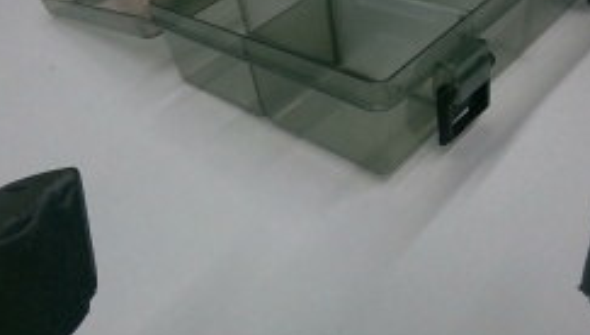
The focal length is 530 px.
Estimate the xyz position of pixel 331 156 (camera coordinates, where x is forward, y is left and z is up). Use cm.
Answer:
(20.5, -1.4, 0.4)

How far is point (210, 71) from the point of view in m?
0.235

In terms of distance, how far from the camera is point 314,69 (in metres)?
0.177

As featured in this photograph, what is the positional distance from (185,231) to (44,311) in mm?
114

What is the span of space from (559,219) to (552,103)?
0.201 feet

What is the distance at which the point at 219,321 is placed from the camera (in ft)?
0.522

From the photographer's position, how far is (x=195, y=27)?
21.7cm

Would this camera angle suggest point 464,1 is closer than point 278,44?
No

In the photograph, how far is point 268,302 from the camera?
6.35 inches

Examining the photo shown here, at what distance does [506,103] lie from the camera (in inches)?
8.37

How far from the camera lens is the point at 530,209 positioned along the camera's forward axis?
0.562 ft

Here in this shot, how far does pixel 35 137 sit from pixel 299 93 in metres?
0.134

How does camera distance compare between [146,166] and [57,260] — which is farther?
[146,166]

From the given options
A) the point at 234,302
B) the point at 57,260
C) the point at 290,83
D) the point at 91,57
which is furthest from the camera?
the point at 91,57

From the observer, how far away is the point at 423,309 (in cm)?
15.1

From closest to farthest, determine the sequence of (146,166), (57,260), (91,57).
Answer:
(57,260)
(146,166)
(91,57)

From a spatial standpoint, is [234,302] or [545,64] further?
[545,64]

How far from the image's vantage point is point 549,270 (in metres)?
0.154

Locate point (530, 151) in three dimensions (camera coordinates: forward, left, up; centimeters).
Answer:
(19.0, -8.5, 0.5)

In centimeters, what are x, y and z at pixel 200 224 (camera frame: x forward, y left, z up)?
(19.0, 3.4, -2.1)

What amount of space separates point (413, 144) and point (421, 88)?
0.023 meters

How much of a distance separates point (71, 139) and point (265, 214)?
11.0cm
